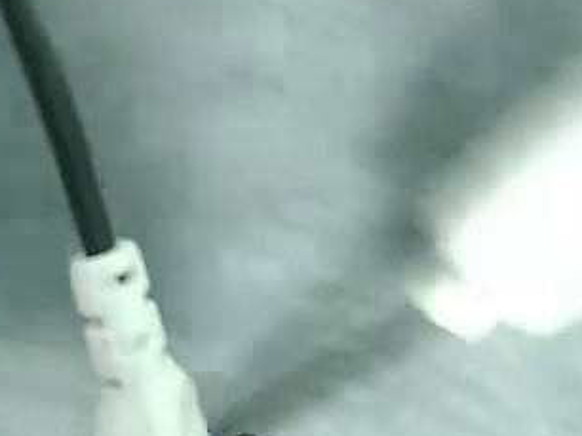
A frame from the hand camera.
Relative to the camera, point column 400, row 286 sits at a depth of 14.5 cm.
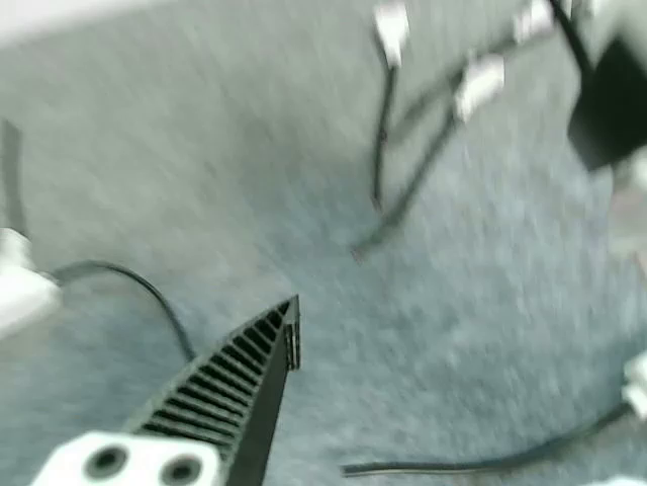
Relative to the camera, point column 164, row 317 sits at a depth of 27.0 cm.
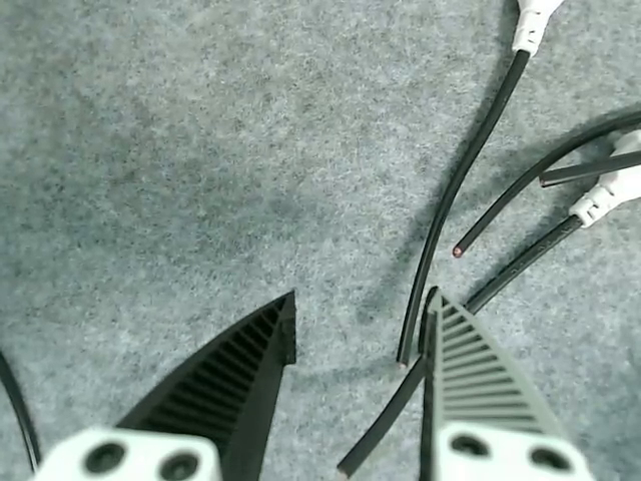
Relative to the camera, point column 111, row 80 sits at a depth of 16.9 cm.
